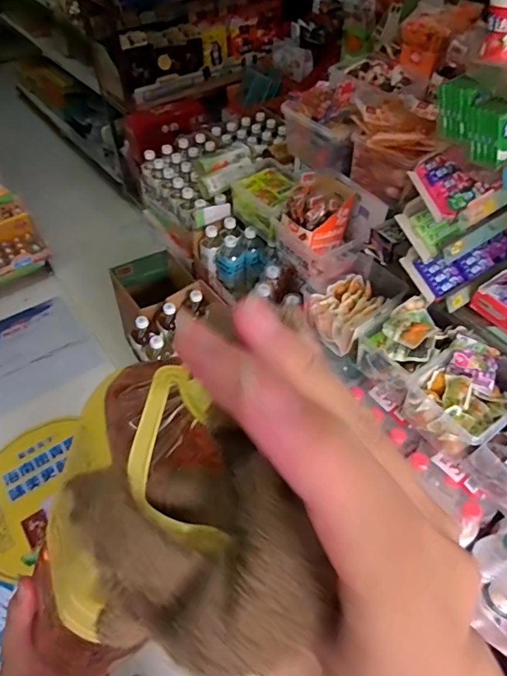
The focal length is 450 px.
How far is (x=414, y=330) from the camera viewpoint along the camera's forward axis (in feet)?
2.920

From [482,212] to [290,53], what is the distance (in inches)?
70.60

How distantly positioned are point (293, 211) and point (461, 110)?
0.445 metres

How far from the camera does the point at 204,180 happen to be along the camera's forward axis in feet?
4.093

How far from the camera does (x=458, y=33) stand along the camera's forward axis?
1.004 metres

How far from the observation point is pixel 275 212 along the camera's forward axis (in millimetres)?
1127

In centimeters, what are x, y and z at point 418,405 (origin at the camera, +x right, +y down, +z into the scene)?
(31.0, 12.7, 85.5)

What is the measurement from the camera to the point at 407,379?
2.841ft

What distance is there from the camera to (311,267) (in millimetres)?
1077

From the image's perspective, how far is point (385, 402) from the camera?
94.9 cm

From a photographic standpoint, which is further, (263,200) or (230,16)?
(230,16)

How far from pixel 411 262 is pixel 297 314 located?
282 mm

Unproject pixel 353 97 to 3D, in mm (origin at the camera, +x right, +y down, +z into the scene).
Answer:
(217, -522, 986)

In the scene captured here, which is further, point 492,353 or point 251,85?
point 251,85

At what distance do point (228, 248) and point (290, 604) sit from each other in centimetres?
118.3

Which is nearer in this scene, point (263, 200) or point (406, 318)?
point (406, 318)

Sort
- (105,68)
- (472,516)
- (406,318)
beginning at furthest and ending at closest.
(105,68)
(406,318)
(472,516)

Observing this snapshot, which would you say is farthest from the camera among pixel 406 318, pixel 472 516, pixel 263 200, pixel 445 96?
pixel 263 200

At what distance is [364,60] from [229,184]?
1.476ft

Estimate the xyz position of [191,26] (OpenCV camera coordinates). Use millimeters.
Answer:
(-278, -1388, 2021)

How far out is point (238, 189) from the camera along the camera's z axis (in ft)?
3.925

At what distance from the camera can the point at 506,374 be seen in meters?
0.877

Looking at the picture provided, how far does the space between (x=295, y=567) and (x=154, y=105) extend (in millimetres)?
2270
